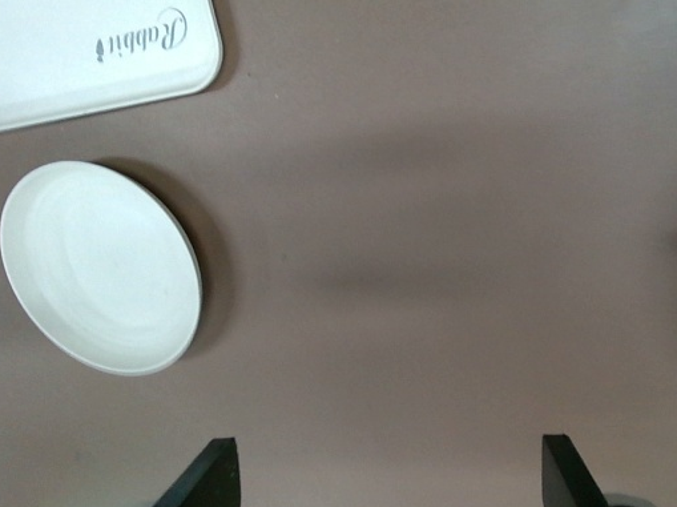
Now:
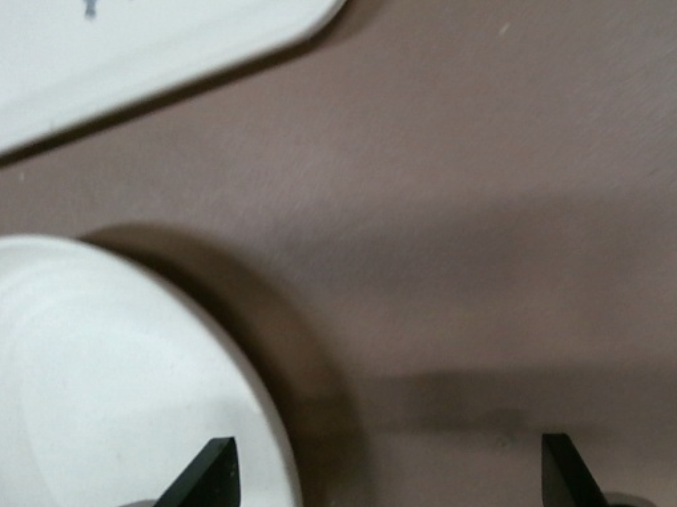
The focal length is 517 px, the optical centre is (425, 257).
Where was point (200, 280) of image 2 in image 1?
[156, 185]
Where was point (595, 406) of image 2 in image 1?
[318, 243]
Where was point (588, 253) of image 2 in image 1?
[312, 183]
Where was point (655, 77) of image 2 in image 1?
[331, 119]
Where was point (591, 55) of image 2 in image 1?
[309, 108]
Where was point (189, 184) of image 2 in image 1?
[150, 141]
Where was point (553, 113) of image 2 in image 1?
[297, 128]
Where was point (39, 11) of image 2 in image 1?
[74, 54]
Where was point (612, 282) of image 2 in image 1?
[321, 195]
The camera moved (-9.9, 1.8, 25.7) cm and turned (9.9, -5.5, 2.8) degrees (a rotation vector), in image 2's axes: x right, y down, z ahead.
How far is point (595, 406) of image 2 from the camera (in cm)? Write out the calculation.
Match in image 1: (318, 243)
Lens distortion: small
Corrected for the turn = (318, 243) rotated by (-9.9, 5.5, -2.8) degrees = (370, 336)
Shift in x = 370 - 595 = -225 px
Pixels from centre = 370 - 425 = -55 px
Depth = (focal length * move right - pixels from centre * move ahead) / shift = (517 * (-9.9) - (-55) * 25.7) / (-225) = (-5118.3 - (-1413.5)) / (-225) = -3704.8 / (-225) = 16.5 cm
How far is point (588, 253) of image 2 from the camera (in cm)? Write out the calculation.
Match in image 1: (312, 183)
Lens distortion: small
Corrected for the turn = (312, 183) rotated by (-9.9, 5.5, -2.8) degrees = (363, 278)
Shift in x = 363 - 588 = -225 px
Pixels from centre = 363 - 425 = -62 px
Depth = (focal length * move right - pixels from centre * move ahead) / shift = (517 * (-9.9) - (-62) * 25.7) / (-225) = (-5118.3 - (-1593.4)) / (-225) = -3524.9 / (-225) = 15.7 cm
